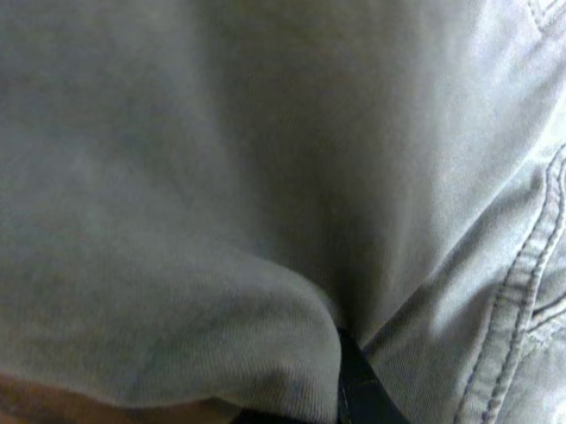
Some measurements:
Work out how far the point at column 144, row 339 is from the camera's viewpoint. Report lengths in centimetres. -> 8
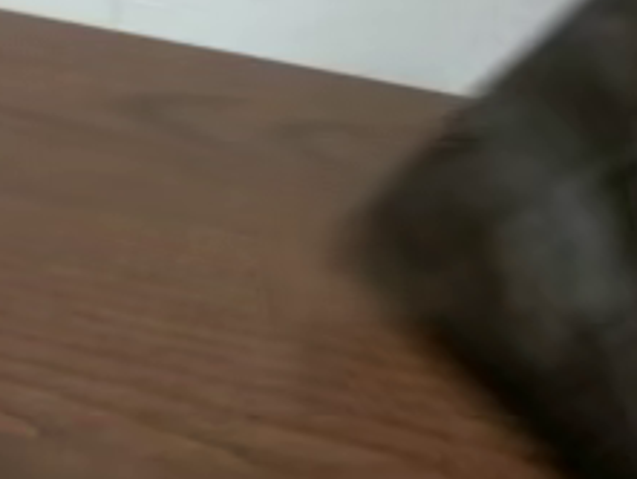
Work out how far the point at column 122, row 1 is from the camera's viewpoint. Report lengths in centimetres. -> 58
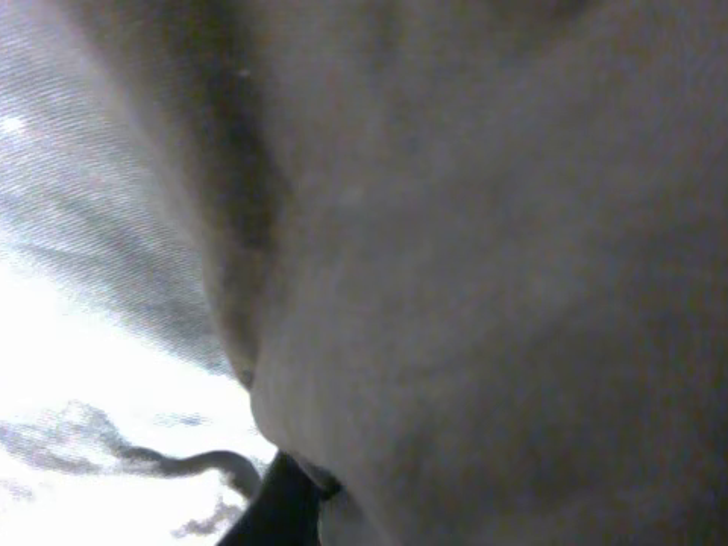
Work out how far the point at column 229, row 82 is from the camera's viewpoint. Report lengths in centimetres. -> 7
